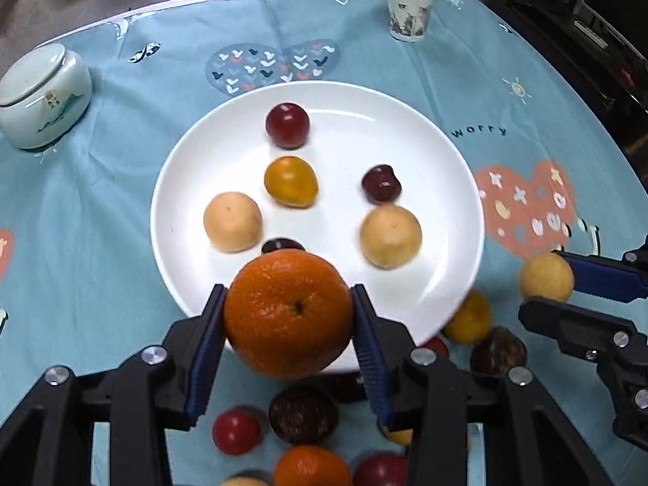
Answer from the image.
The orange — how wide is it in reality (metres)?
Roughly 0.040 meters.
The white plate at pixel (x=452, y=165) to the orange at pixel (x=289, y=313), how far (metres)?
Roughly 0.225 meters.
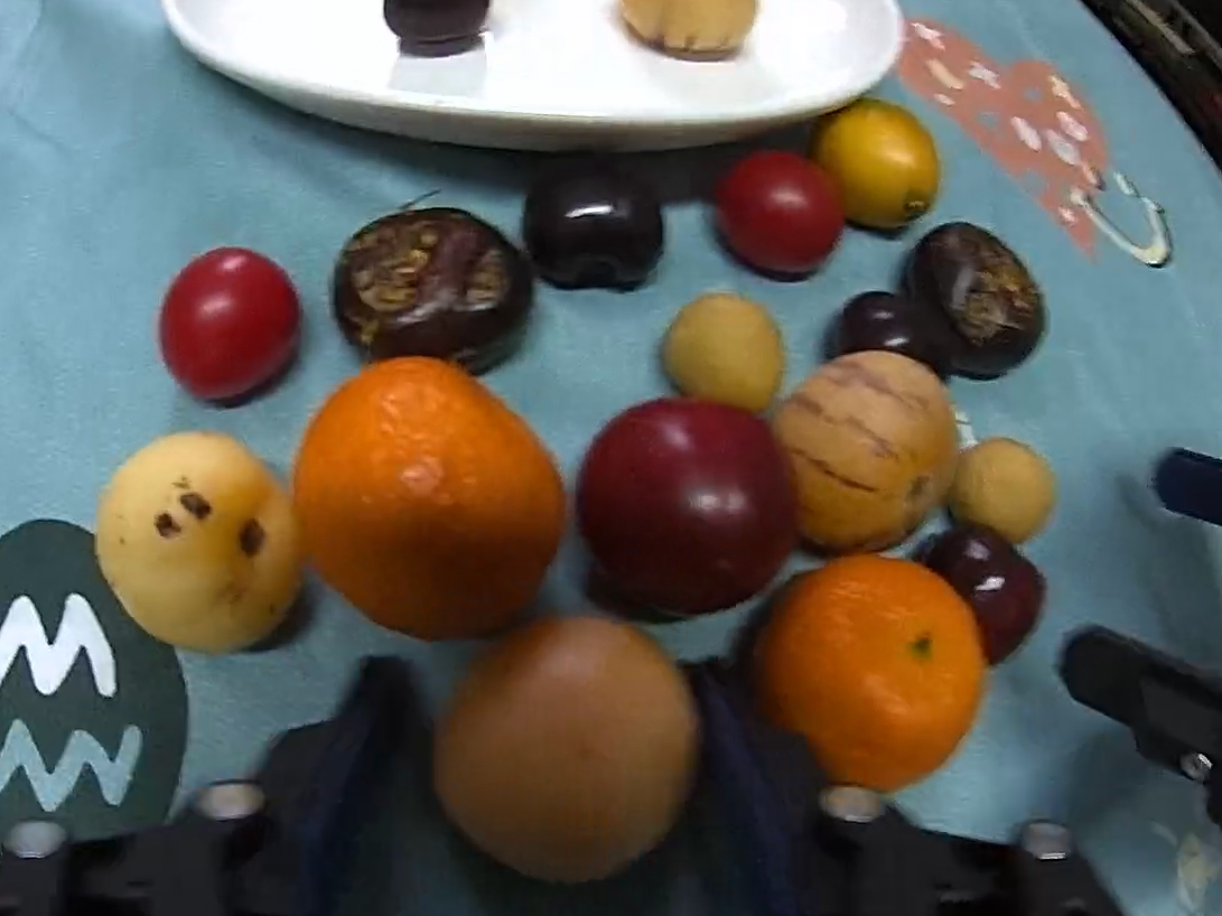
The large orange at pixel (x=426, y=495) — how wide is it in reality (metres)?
Roughly 0.045 meters.
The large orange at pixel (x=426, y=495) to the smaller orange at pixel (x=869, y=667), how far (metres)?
Roughly 0.073 meters.
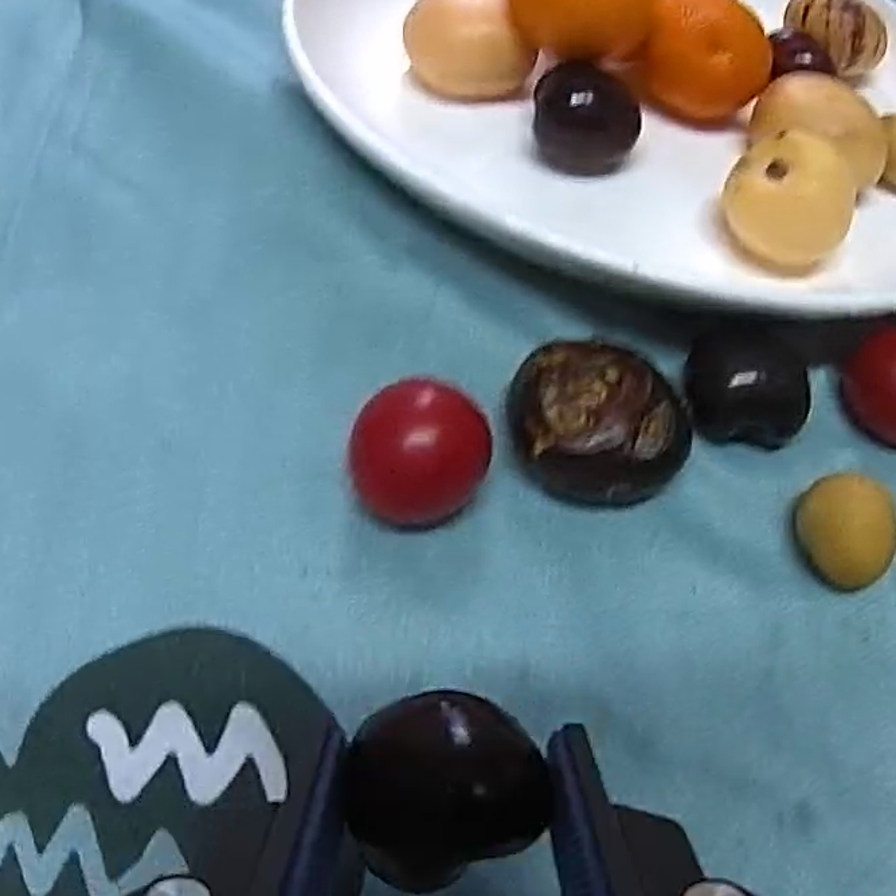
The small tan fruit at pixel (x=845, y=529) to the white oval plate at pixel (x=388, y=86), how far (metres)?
Roughly 0.187 meters.
